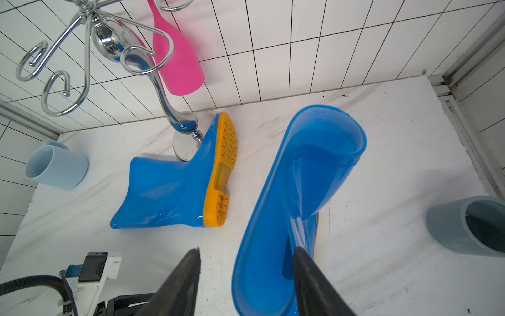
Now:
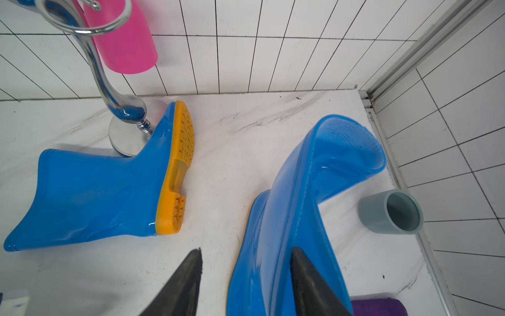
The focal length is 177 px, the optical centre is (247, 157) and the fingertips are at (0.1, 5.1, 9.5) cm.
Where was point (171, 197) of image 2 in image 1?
[215, 194]
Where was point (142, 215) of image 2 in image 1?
[192, 209]
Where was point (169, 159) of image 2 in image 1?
[214, 163]
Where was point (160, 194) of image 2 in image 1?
[206, 192]
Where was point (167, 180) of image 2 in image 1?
[212, 180]
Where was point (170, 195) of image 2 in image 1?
[214, 193]
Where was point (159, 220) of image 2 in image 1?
[205, 214]
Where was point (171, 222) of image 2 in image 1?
[214, 216]
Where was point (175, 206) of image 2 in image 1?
[218, 202]
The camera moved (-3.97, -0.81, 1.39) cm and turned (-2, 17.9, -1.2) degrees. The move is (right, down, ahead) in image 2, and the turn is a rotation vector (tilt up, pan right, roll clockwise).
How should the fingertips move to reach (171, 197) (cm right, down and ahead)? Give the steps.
Match in image 1: (215, 194)
Lens distortion: small
Without the rotation = (215, 194) rotated by (2, -17.9, 1.2) degrees = (152, 190)
Shift in x = 152 - 171 = -19 px
Pixels from centre = 152 - 247 = -95 px
Depth = (focal length * move right - pixels from centre * move ahead) / shift = (177 * (-3.97) - (-95) * 1.39) / (-19) = (-702.69 - (-132.05)) / (-19) = -570.64 / (-19) = 30.0 cm
Right of the camera: about -12.8 cm
Down from the camera: about 6.3 cm
Offset = (right, down, depth) - fingertips = (-12.8, 6.3, 30.0) - (0.1, 5.1, 9.5) = (-12.9, 1.2, 20.5) cm
Between the fingers? no
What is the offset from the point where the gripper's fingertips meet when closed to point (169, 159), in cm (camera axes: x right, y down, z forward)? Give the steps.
Match in image 1: (214, 163)
Lens distortion: small
Without the rotation = (214, 163) rotated by (2, -17.9, 1.2) degrees = (151, 156)
Shift in x = 151 - 169 = -18 px
Pixels from centre = 151 - 247 = -96 px
Depth = (focal length * move right - pixels from centre * move ahead) / shift = (177 * (-3.97) - (-96) * 1.39) / (-18) = (-702.69 - (-133.44)) / (-18) = -569.25 / (-18) = 31.6 cm
Right of the camera = (x - centre x) * depth / focal length = (169 - 247) * 31.6 / 177 = -13.9 cm
Down from the camera = (y - centre y) * depth / focal length = (159 - 157) * 31.6 / 177 = 0.4 cm
Offset = (right, down, depth) - fingertips = (-13.9, 0.4, 31.6) - (0.1, 5.1, 9.5) = (-14.0, -4.7, 22.1) cm
Between the fingers? no
